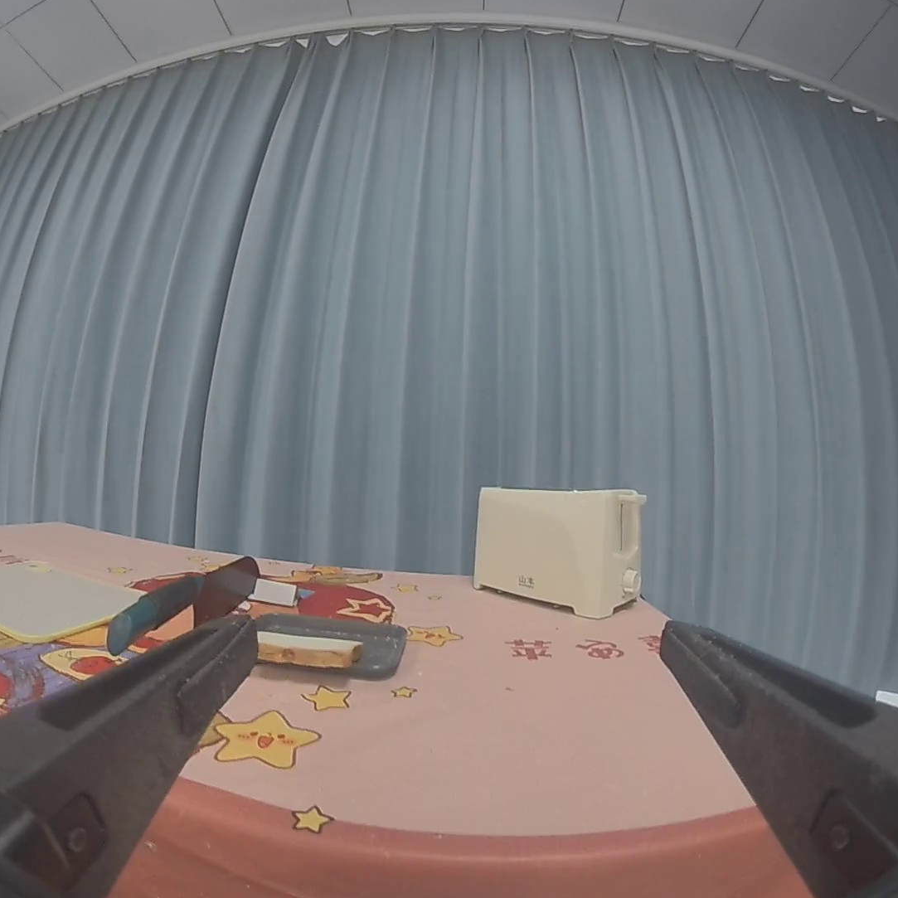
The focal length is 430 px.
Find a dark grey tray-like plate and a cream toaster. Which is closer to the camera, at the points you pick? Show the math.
Dark grey tray-like plate: at (382, 642), depth ≈ 37.5 cm
Cream toaster: at (542, 545), depth ≈ 55.5 cm
Depths: 37.5 < 55.5
Closer: dark grey tray-like plate
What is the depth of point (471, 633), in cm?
44.2
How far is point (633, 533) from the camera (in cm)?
56.4
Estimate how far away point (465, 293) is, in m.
1.298
